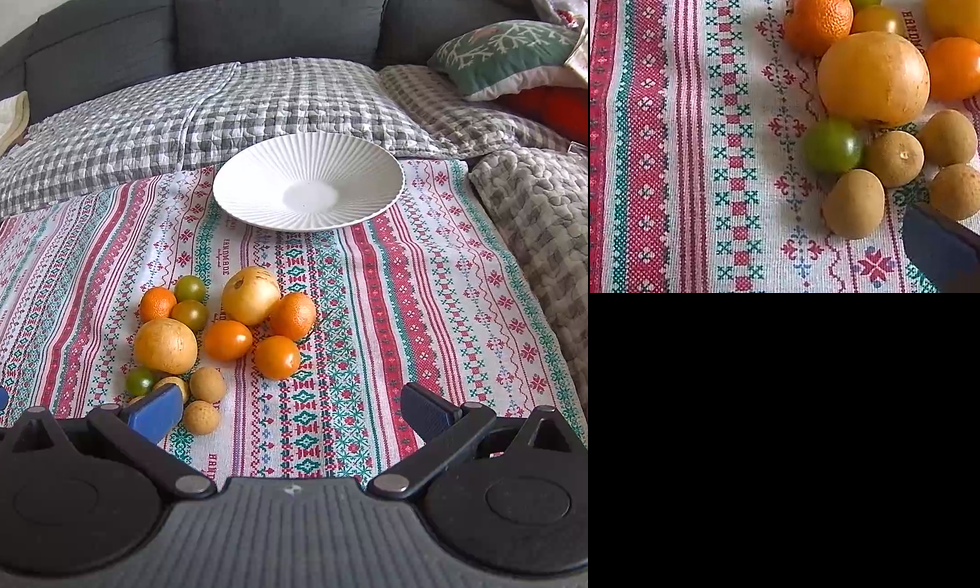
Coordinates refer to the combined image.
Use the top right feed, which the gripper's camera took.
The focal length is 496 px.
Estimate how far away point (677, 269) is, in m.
0.197
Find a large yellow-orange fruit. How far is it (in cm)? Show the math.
Location: (873, 78)
Endpoints: (818, 71), (930, 85)
Apparent size = √((930 − 818)² + (85 − 71)²) = 113 px
Actual size ≈ 5.0 cm
Depth = focal length × actual size ÷ apparent size = 496 × 5.0 ÷ 113 = 21.9 cm
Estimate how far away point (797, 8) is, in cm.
23.9
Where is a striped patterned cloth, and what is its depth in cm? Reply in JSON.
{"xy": [628, 34], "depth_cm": 26.4}
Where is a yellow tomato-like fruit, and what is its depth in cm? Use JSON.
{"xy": [967, 1], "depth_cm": 23.3}
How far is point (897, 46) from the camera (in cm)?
20.4
